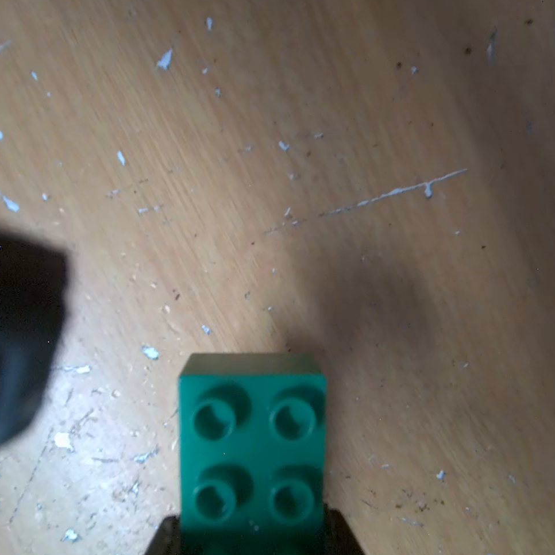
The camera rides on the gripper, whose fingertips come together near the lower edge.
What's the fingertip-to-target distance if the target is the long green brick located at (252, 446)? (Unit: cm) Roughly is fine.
3 centimetres
